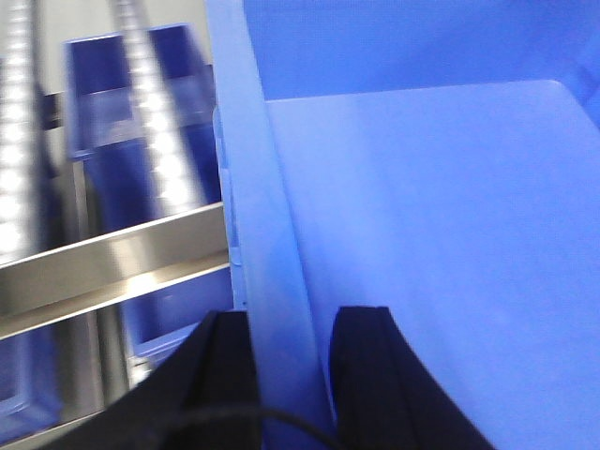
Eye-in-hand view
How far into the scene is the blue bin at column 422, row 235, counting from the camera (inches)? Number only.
12.5

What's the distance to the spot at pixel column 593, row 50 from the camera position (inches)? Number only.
14.7

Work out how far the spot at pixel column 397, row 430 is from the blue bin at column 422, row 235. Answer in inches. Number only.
10.2

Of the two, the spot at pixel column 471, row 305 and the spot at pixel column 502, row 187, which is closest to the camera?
spot at pixel column 471, row 305

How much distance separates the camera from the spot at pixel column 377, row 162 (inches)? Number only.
13.8

